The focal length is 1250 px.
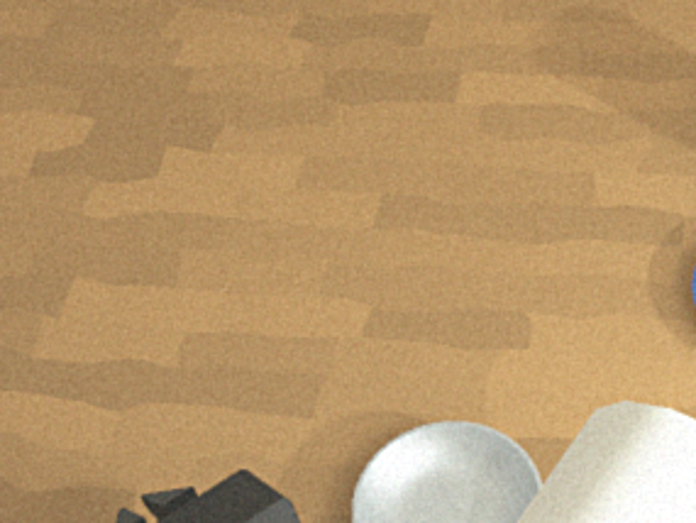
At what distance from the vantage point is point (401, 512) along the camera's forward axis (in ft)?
2.90

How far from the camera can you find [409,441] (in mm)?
899

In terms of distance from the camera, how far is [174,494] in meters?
0.76

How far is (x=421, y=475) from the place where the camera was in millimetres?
897

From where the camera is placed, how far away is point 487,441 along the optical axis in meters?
0.89

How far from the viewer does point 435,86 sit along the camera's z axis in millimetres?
1169

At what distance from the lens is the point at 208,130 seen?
1181mm
